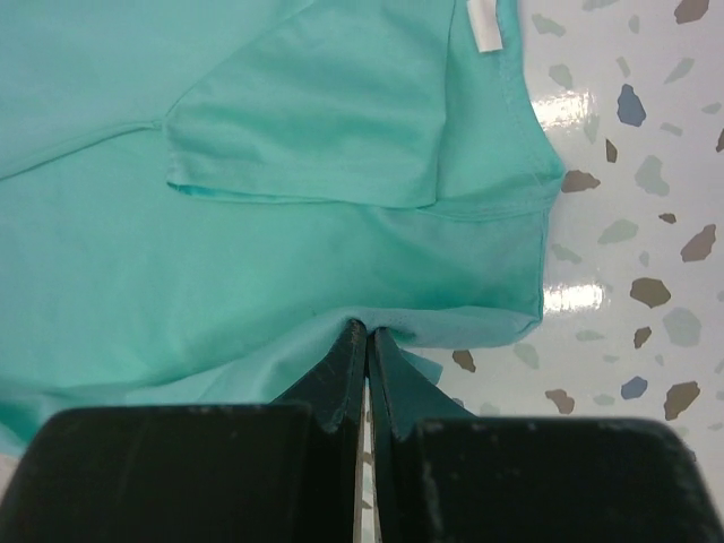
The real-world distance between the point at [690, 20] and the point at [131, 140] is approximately 31.4 cm.
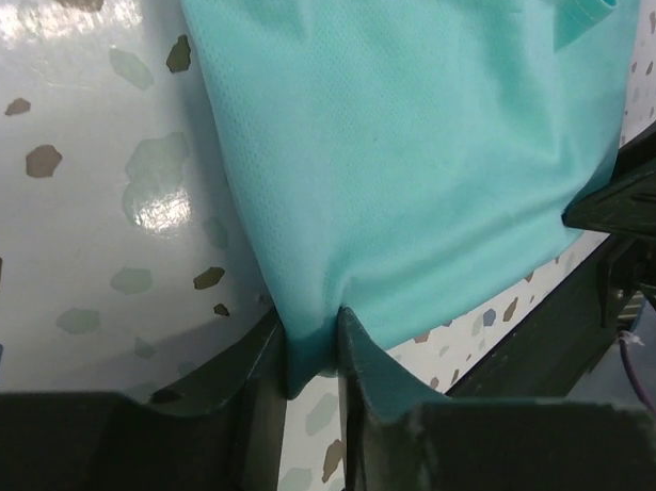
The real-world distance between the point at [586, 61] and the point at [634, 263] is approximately 24.0 cm.
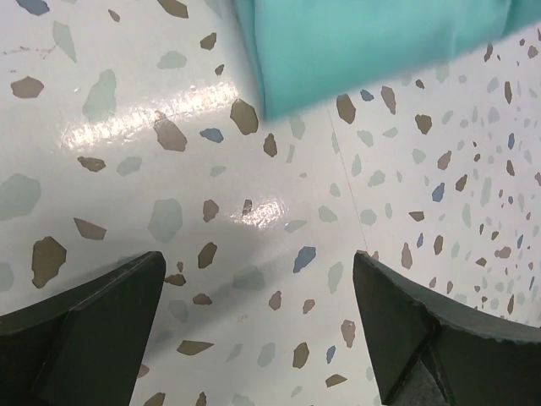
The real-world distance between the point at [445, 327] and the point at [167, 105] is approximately 14.0 cm.
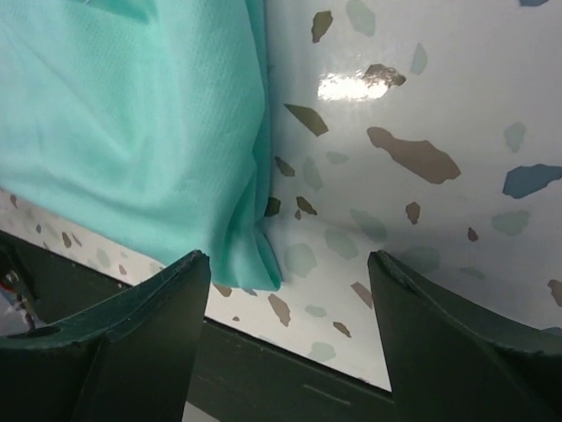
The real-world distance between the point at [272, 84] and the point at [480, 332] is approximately 10.5 cm.
